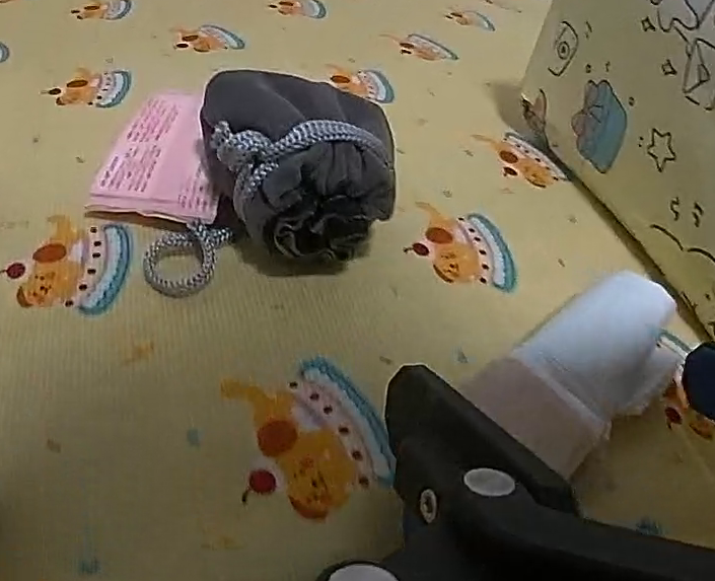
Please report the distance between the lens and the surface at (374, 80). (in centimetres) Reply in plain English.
Seen from the camera, the surface at (374, 80) lies at a depth of 28.2 cm.

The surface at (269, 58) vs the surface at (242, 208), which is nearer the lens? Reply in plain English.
Comparing how far the surface at (269, 58) and the surface at (242, 208) are from the camera, the nearer is the surface at (242, 208).

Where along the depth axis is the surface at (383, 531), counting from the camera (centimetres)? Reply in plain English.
The distance from the camera to the surface at (383, 531) is 12.0 cm.

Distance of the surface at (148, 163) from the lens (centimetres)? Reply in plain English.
The distance between the camera and the surface at (148, 163) comes out to 18.4 cm.

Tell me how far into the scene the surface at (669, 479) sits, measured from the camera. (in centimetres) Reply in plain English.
The surface at (669, 479) is at a depth of 14.4 cm.

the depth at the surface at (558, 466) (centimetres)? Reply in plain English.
The surface at (558, 466) sits 12.5 cm from the camera.

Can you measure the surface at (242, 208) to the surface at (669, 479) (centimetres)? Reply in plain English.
From the surface at (242, 208) to the surface at (669, 479) it is 13.3 cm.

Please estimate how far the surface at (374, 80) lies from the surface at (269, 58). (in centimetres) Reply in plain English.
The distance separating the surface at (374, 80) and the surface at (269, 58) is roughly 5.2 cm.

